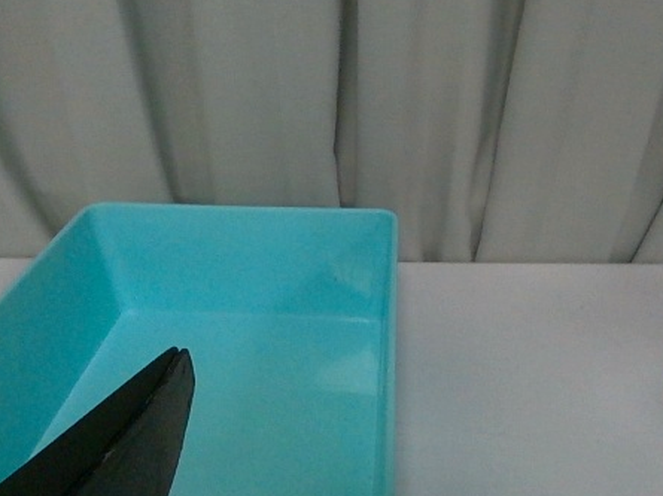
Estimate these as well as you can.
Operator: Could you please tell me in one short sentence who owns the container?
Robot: I'm sorry, but I can't tell who owns it from the photo.
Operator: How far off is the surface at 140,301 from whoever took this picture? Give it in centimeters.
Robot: 50.6
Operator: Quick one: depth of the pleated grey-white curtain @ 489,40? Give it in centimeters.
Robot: 43.9
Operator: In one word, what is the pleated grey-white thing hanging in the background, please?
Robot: Curtain.
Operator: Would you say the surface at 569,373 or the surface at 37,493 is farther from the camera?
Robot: surface at 569,373
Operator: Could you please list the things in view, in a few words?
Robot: Bin, curtain, white surface, black gripper finger.
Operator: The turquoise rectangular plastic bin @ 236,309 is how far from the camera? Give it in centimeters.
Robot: 50.2
